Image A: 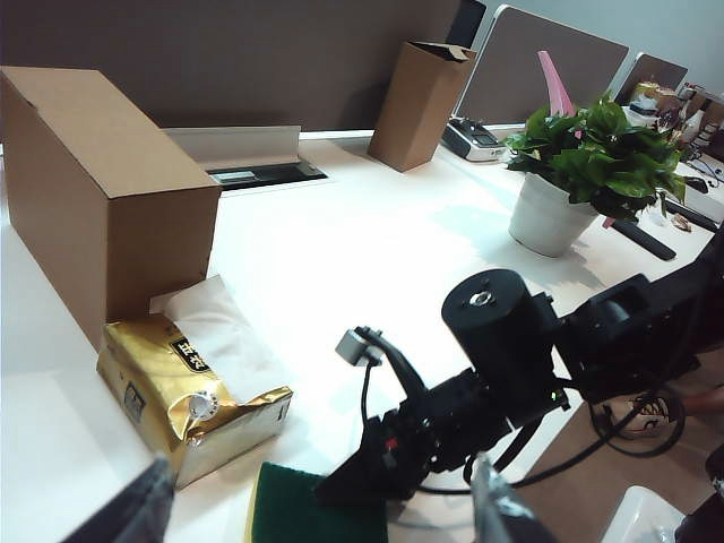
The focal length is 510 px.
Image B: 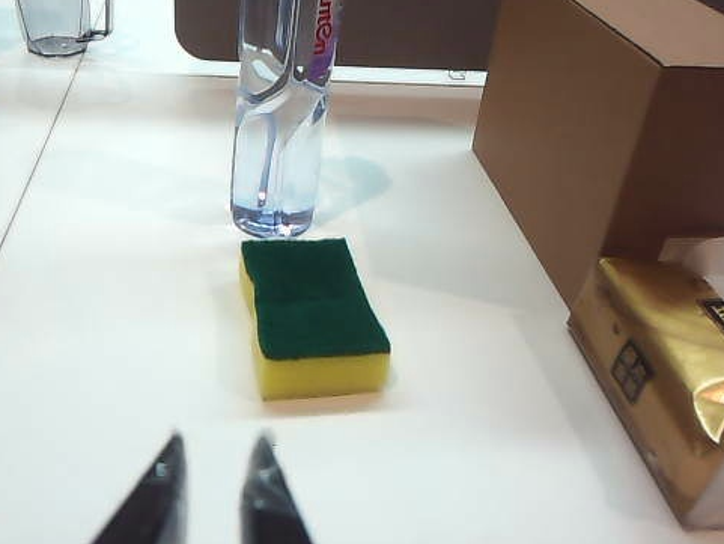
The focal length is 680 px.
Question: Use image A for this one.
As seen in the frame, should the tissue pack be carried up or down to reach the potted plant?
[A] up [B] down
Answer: [A]

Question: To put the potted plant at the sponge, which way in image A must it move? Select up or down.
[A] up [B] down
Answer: [B]

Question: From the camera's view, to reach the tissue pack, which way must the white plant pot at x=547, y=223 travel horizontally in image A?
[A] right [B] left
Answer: [B]

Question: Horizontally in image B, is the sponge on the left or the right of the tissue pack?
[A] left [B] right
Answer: [A]

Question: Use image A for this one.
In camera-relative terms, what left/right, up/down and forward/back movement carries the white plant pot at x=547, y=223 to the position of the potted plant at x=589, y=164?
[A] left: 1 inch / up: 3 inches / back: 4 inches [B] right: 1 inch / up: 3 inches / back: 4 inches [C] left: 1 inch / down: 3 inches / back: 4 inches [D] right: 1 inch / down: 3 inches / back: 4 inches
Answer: [B]

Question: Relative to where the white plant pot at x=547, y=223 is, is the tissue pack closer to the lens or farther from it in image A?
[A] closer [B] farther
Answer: [A]

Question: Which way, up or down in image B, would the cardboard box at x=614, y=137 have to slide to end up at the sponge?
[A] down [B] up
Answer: [A]

